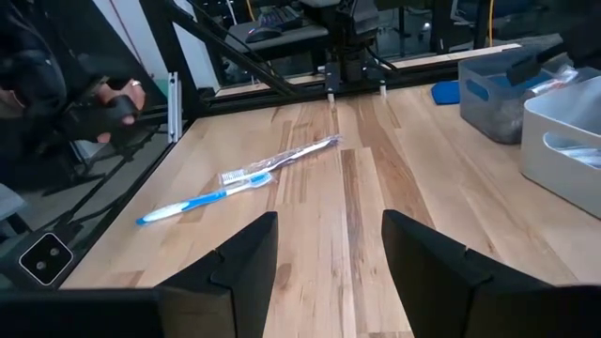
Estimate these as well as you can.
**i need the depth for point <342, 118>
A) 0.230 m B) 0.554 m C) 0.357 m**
B

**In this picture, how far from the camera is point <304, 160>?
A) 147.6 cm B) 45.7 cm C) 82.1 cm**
B

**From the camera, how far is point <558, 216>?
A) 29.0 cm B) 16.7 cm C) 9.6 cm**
A

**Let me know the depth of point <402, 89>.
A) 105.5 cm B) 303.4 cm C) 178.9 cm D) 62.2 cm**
D

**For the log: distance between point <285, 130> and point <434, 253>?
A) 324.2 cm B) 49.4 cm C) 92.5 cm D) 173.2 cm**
B

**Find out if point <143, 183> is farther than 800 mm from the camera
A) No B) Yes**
A

